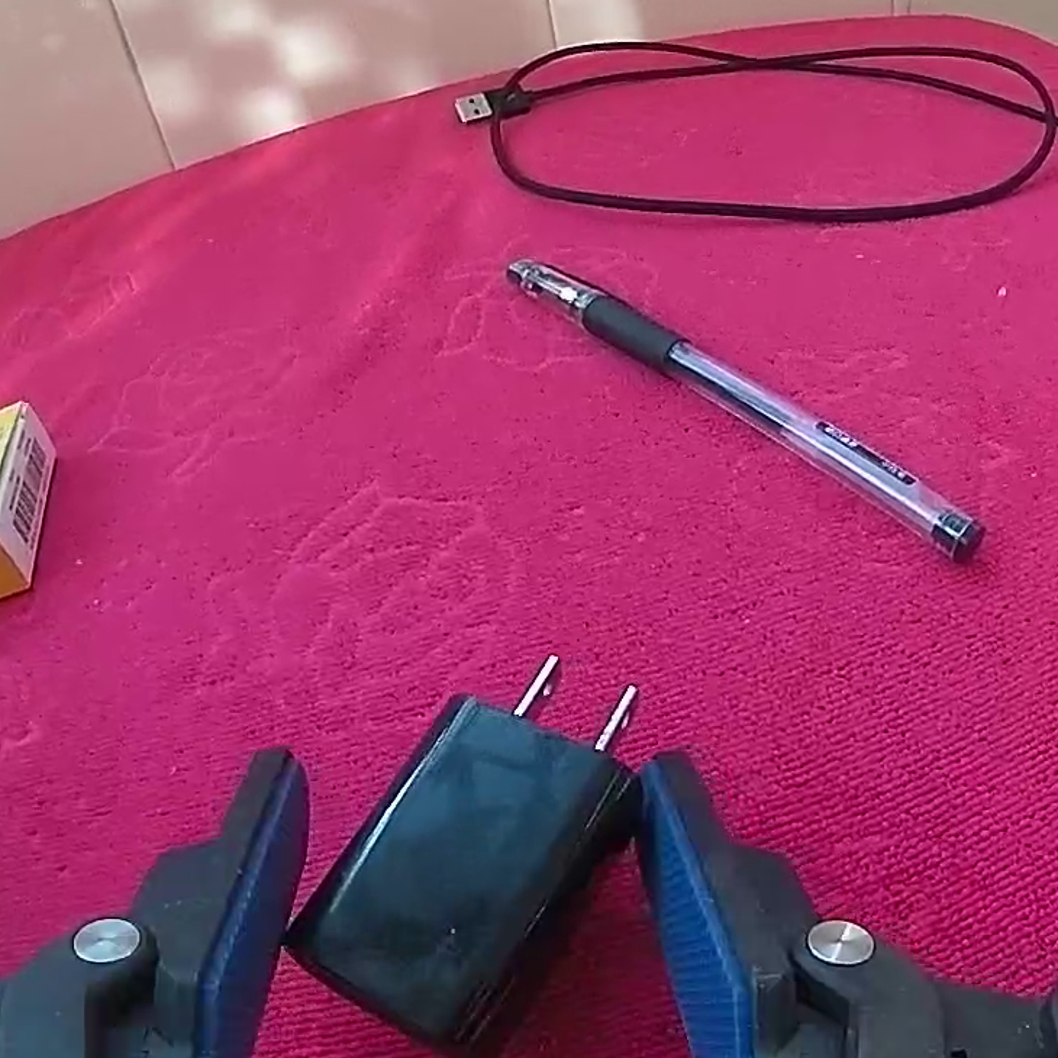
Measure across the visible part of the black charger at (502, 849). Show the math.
Actual size ~ 2.8 cm
Opposite edges: (394, 782), (580, 898)
Size in the image = sqrt((580 - 394)**2 + (898 - 782)**2) = 219 px
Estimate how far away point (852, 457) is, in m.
0.17
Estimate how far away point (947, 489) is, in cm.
16.5
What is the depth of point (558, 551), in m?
0.18
